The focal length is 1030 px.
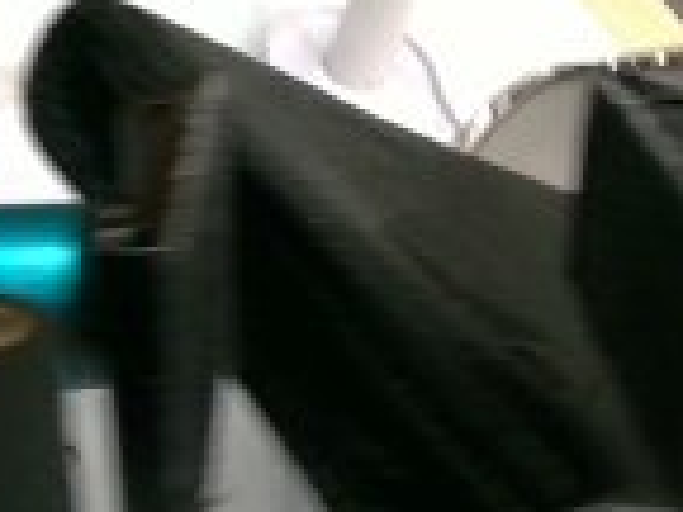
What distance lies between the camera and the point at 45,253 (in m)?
0.082

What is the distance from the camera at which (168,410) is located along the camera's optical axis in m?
0.085

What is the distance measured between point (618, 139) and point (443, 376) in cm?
3.0

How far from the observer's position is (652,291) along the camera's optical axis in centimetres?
9.8

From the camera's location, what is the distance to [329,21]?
33.4 cm

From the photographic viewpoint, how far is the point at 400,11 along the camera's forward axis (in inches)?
11.75

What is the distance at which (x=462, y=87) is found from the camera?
0.335m

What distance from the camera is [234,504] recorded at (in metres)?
0.233

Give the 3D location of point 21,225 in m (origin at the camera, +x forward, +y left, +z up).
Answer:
(0.084, 0.026, 0.003)

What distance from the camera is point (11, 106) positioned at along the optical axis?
0.289 meters

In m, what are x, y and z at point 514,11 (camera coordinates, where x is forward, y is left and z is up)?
(0.395, -0.066, 0.094)

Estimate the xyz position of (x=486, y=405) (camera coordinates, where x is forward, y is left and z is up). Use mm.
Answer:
(105, -15, -15)

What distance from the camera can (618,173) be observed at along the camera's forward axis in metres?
0.106
